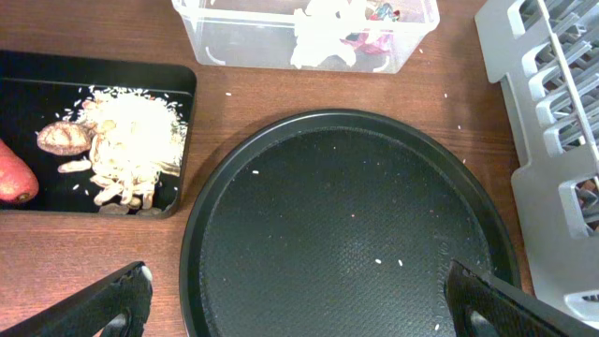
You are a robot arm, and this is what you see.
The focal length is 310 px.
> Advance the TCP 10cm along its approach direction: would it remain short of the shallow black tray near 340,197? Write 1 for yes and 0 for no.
1
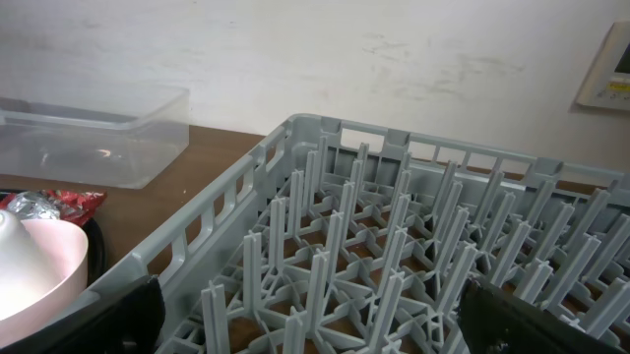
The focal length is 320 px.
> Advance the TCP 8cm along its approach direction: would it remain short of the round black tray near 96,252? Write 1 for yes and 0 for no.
1
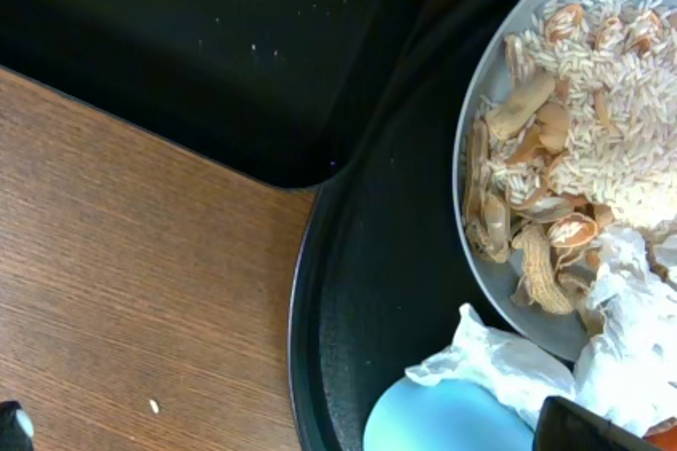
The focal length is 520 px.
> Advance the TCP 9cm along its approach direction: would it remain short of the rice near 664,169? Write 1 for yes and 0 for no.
1
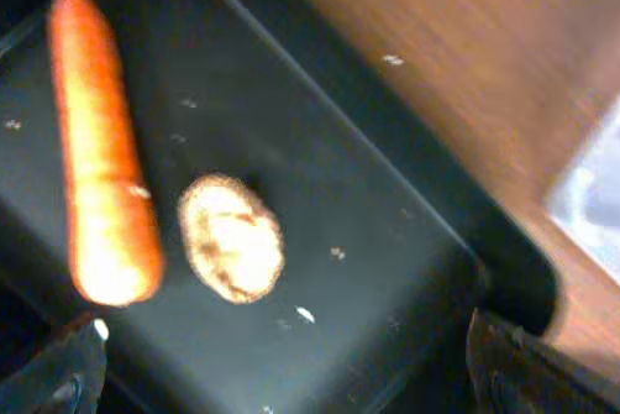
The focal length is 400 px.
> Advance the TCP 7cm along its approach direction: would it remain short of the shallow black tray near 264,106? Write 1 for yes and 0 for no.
1
